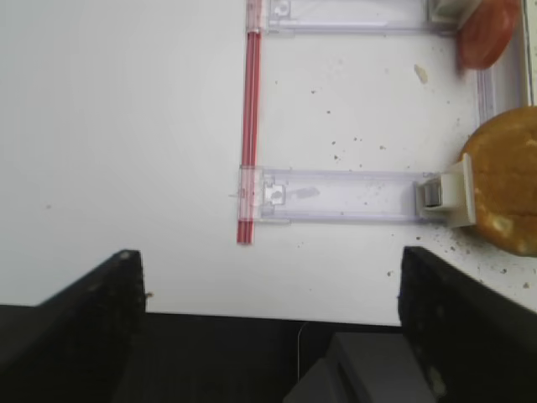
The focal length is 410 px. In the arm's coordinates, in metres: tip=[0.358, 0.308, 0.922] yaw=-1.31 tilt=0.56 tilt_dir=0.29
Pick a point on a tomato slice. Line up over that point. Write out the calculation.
Tomato slice: pixel (483, 38)
Going straight down, the gripper lands at: (272, 266)
Offset right in the picture ~ 0.133 m
Offset up in the picture ~ 0.141 m
Picture right, in the arm's axes = (cos(yaw), sin(yaw)) = (cos(-1.31), sin(-1.31)) = (0.258, -0.966)
Picture up, in the arm's axes = (-sin(yaw), cos(yaw)) = (0.966, 0.258)
Move = offset right * picture right + offset up * picture up = 0.133 * (0.258, -0.966) + 0.141 * (0.966, 0.258) = (0.171, -0.092) m
Target = tip + move = (0.358, 0.308) + (0.171, -0.092) = (0.529, 0.216) m
Length of the move = sqrt(0.171**2 + (-0.092)**2) = 0.194 m
Lined up before the move (within 0.02 m)? 0.194 >= 0.02, so no
